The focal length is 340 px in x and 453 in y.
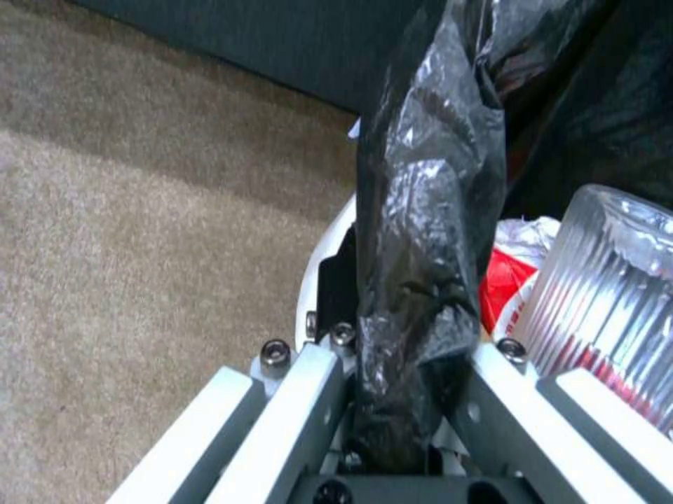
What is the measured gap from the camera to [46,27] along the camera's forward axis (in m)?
0.41

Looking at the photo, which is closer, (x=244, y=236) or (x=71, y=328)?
(x=71, y=328)

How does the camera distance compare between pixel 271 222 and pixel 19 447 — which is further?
pixel 271 222

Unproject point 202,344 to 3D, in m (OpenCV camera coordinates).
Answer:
(-0.146, 0.077, 0.374)

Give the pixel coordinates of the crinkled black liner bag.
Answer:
[428,232]

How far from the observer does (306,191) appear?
469 mm

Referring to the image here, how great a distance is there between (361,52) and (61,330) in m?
0.34

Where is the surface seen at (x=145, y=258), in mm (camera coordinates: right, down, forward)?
(-210, 6, 377)

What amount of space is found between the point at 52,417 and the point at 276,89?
0.39 m

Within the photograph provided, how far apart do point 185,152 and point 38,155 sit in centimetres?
14.7

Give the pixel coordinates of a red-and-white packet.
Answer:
[507, 280]

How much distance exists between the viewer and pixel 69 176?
0.37 m

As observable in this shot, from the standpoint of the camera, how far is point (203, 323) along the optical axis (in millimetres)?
380

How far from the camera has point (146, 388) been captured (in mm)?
345

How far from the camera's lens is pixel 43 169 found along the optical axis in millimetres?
365

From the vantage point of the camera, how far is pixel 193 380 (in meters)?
0.36

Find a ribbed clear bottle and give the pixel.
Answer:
[603, 294]

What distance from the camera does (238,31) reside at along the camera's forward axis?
232 millimetres

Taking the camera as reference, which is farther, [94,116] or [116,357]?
[94,116]

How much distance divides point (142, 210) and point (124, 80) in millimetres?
135
